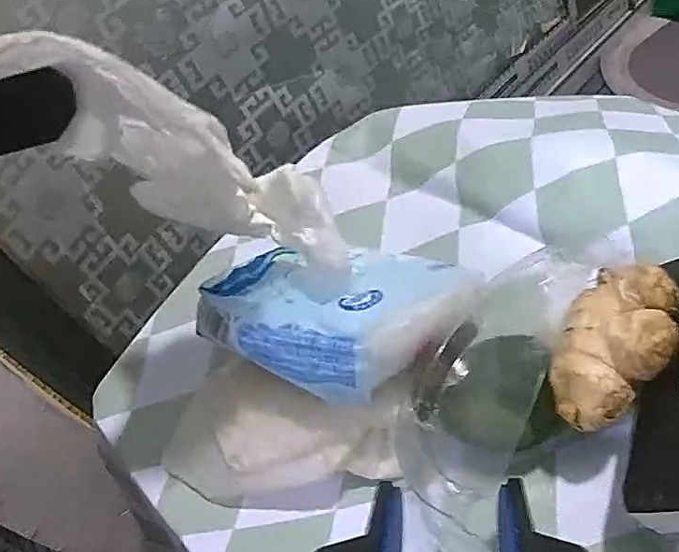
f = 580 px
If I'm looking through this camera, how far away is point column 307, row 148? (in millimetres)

646 millimetres

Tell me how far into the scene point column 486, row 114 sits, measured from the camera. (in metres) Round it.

0.24 metres

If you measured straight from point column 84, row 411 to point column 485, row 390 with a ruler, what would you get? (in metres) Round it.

0.50 metres

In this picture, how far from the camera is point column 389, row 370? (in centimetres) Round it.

13 centimetres

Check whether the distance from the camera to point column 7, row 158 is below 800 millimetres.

Yes

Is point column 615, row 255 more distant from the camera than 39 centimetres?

No

